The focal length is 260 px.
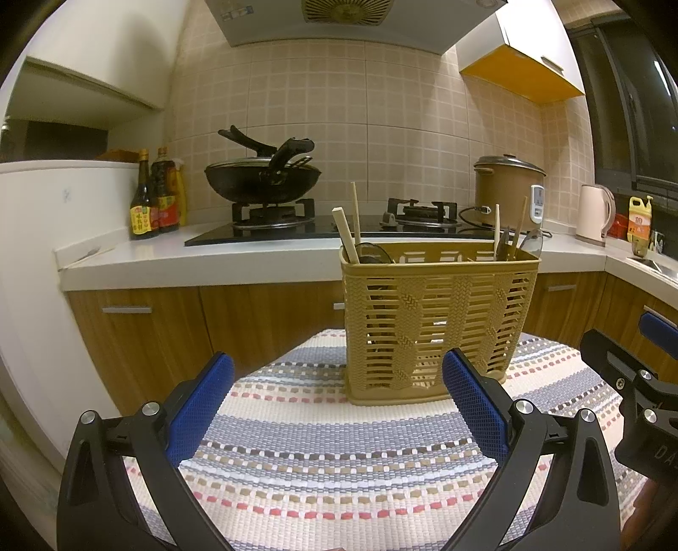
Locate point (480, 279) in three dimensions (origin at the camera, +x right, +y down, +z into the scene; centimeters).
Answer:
(11.5, -0.1, 18.8)

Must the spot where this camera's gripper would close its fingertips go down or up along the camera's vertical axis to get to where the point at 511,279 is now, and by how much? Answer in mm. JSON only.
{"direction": "up", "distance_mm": 36}

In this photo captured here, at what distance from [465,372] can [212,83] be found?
116.8 centimetres

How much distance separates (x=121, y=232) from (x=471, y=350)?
2.895 ft

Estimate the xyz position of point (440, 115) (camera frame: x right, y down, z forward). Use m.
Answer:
(0.418, -0.680, 0.855)

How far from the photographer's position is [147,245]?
499 millimetres

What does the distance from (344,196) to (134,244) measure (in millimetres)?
726

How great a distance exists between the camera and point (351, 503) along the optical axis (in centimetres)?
13.8

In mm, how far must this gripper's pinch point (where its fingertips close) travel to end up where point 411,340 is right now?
102

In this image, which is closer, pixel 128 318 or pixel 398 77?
pixel 128 318

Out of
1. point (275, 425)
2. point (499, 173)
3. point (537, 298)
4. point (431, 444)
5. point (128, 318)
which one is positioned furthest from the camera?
point (499, 173)

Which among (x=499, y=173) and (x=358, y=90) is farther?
(x=358, y=90)

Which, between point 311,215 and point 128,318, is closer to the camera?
point 128,318

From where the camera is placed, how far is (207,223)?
863mm

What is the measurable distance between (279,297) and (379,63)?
3.266 ft

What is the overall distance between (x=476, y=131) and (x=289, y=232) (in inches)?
38.34

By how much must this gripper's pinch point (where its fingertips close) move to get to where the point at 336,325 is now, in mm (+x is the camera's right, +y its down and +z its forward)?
(-3, 39, 299)

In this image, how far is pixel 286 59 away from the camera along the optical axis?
72.6 cm

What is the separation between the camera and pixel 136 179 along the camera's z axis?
2.031 feet

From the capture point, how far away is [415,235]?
486mm

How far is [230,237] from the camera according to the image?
47.1cm

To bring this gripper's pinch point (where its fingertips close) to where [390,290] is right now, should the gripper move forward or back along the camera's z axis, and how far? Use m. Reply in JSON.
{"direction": "forward", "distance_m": 0.063}

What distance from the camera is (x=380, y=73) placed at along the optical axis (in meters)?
0.781

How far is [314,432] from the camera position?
0.207m

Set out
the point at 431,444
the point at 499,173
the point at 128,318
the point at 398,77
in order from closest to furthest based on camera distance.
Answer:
the point at 431,444 < the point at 128,318 < the point at 499,173 < the point at 398,77

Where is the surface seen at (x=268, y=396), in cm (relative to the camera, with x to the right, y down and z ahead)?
(-7.4, 12.3, 24.9)

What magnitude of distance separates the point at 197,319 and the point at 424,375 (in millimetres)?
383
